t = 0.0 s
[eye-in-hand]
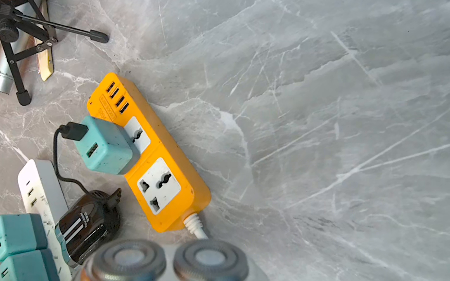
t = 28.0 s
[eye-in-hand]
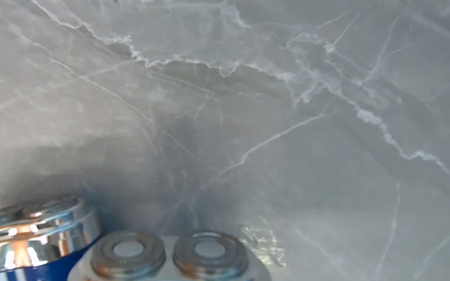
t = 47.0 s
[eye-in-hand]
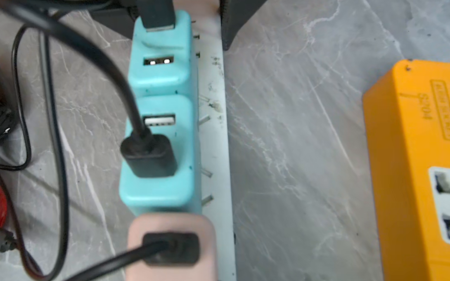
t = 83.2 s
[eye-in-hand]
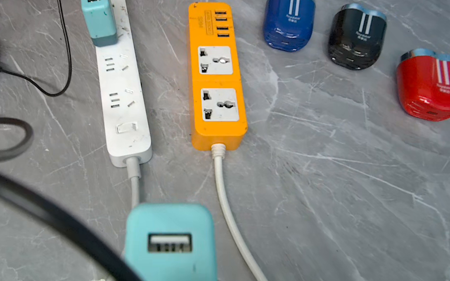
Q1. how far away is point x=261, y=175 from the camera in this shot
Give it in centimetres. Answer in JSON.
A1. {"answer_cm": 28.1}

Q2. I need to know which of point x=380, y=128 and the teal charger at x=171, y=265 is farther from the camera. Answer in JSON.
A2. {"answer": "point x=380, y=128"}

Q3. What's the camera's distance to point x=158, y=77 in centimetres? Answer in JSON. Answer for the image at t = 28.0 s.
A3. {"answer_cm": 12.3}

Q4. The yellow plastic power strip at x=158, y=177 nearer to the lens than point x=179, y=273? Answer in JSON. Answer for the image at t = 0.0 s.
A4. {"answer": false}

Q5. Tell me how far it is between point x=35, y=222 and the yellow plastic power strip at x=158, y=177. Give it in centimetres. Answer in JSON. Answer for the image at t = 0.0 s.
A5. {"answer_cm": 17.1}

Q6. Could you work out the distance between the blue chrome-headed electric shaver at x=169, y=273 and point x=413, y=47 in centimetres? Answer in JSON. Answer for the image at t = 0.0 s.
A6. {"answer_cm": 21.7}

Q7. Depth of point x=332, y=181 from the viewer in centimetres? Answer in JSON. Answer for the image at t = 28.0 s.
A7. {"answer_cm": 14.0}

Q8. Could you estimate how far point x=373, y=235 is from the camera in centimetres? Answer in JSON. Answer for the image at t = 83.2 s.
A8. {"answer_cm": 28.0}

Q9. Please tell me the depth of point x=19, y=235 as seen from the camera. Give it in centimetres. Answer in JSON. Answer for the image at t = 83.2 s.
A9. {"answer_cm": 21.1}

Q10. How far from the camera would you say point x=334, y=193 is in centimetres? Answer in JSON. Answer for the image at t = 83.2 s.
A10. {"answer_cm": 28.9}

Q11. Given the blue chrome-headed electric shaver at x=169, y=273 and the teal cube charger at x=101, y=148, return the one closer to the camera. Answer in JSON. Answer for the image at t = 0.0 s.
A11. {"answer": "blue chrome-headed electric shaver"}

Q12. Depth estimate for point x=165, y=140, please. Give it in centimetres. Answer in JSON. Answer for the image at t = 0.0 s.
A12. {"answer_cm": 24.4}

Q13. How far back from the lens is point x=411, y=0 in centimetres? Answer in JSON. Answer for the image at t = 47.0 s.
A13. {"answer_cm": 24.9}

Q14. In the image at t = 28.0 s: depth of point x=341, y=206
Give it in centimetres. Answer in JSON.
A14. {"answer_cm": 14.2}

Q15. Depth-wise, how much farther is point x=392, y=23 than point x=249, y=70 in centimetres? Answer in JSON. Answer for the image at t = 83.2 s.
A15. {"answer_cm": 7.5}

